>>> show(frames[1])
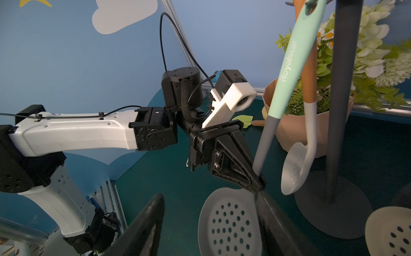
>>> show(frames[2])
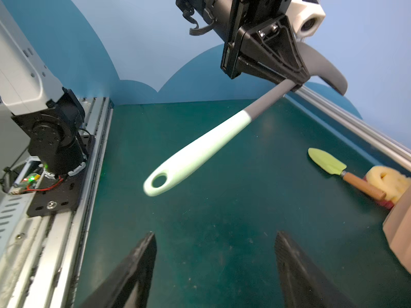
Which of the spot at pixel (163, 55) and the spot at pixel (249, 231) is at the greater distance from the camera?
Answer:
My answer is the spot at pixel (163, 55).
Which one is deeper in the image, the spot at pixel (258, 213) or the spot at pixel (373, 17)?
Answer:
The farther one is the spot at pixel (373, 17).
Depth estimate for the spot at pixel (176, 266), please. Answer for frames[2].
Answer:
The depth is 0.28 m.
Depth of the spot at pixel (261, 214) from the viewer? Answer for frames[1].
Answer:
Maybe 0.09 m.
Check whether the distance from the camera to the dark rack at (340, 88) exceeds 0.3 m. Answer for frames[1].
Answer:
no
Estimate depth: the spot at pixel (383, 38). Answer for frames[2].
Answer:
About 0.44 m.
